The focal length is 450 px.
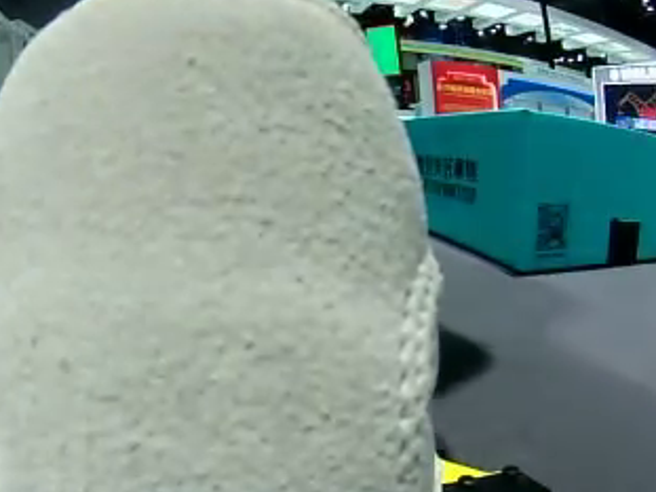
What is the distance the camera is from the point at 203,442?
4.3 cm

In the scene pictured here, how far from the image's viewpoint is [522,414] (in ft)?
0.565

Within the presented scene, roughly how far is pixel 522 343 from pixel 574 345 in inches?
1.43

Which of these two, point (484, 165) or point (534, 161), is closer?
point (534, 161)

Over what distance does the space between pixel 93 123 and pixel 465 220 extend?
0.448 meters

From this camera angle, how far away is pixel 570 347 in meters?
0.234

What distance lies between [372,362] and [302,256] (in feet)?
0.048

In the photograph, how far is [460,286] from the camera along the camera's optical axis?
0.347 metres

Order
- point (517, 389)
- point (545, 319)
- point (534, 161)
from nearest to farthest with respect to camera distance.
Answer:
point (517, 389)
point (545, 319)
point (534, 161)

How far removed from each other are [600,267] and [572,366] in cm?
24.2

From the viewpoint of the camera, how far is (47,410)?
0.135ft

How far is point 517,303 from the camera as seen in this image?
30.6cm

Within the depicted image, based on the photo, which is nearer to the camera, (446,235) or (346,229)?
(346,229)

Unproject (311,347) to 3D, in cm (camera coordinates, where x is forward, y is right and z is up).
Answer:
(4.9, -0.2, -1.1)

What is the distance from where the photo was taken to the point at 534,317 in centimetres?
28.0

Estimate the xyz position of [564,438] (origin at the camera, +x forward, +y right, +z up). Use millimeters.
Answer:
(154, 102, -72)

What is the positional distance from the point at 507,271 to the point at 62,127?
0.393 metres

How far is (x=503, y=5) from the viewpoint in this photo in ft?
19.993

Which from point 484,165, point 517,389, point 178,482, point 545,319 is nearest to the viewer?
point 178,482

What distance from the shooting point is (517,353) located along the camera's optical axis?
0.752ft

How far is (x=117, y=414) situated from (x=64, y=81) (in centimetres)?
4.1

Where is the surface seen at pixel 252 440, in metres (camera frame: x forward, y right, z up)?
(0.044, -0.008, -0.021)

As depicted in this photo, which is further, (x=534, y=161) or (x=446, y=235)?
(x=446, y=235)
